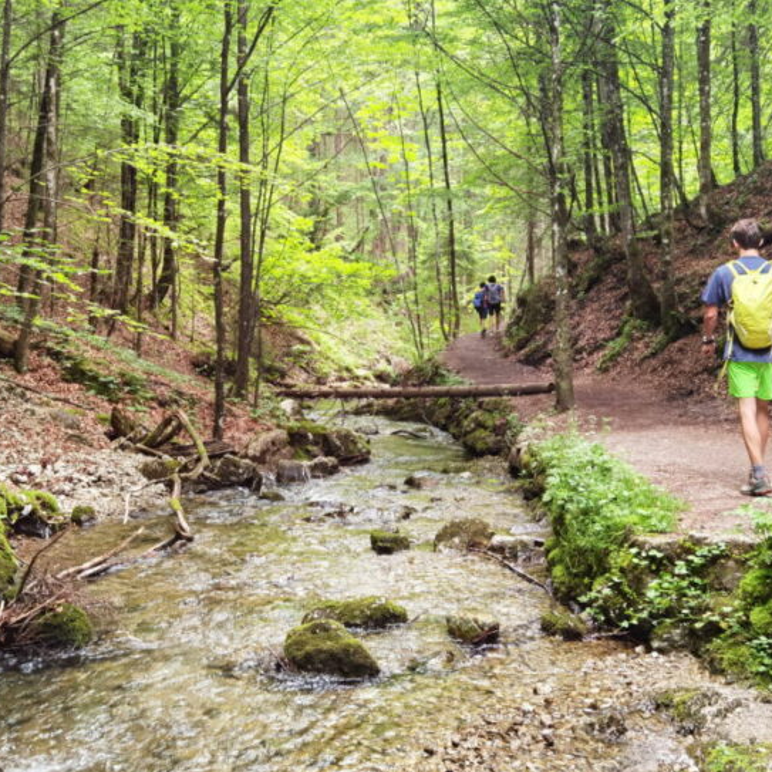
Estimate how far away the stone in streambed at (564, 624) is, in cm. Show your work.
Edges: (540, 617), (588, 631)
True size ≈ 41.9 cm
Size in the image = sqrt((588 - 540)^2 + (631 - 617)^2) = 50 px
Focal length ≈ 750 px
Depth = focal length * true size / size in the image = 750 * 41.9 / 50 = 628.5 cm
